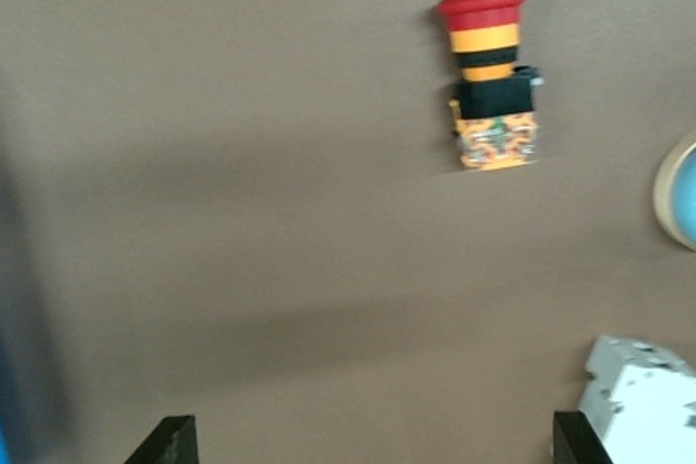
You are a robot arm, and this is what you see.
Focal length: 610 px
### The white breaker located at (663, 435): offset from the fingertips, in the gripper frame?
right 136mm, then down 71mm, then forward 128mm

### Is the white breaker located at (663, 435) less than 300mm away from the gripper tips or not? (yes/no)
yes

